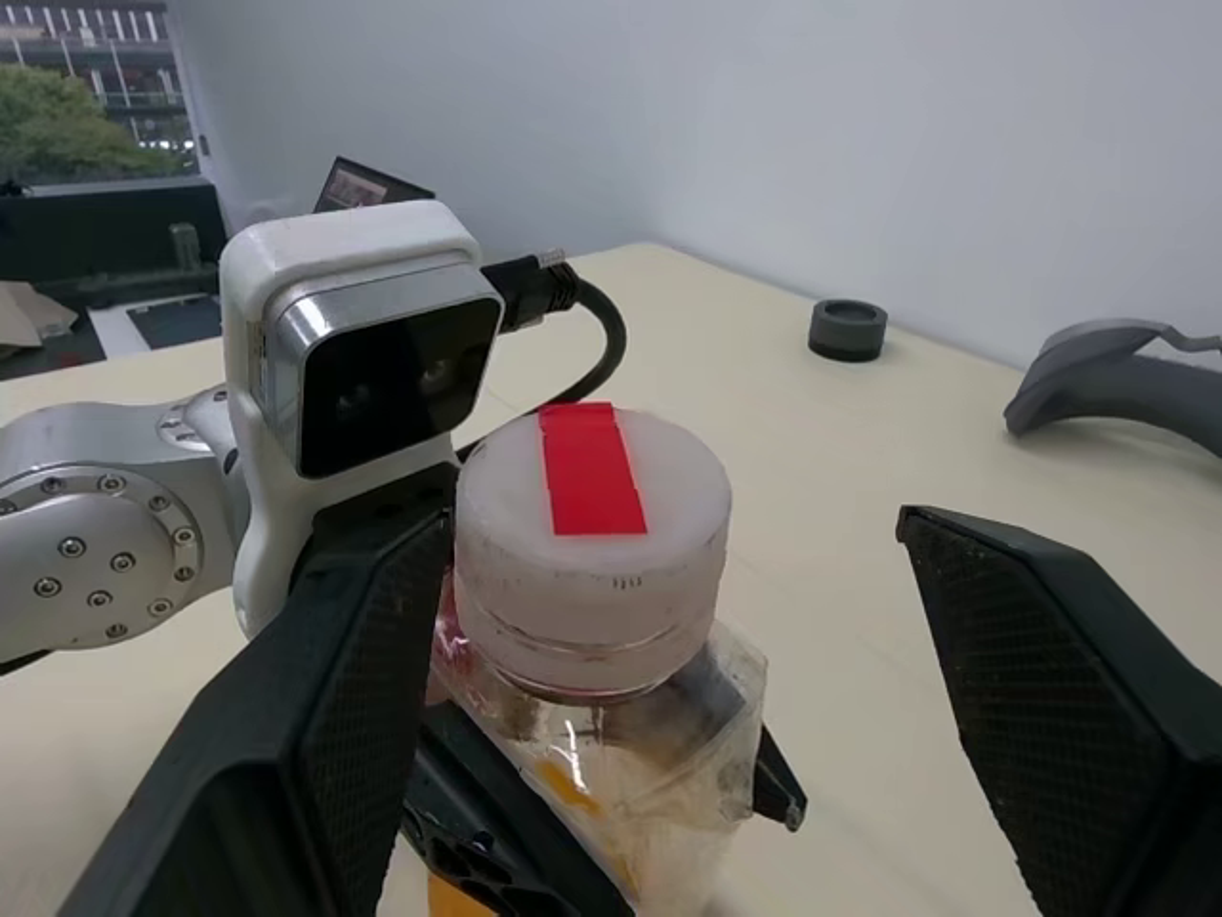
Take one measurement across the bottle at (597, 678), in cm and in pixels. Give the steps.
True size ≈ 7.1 cm
Opposite edges: (579, 841), (628, 410)
Size in pixels = √((628 - 579)² + (841 - 410)²) = 434 px
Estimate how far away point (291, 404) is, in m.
0.131
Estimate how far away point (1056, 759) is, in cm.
7.0
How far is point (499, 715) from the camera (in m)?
0.121
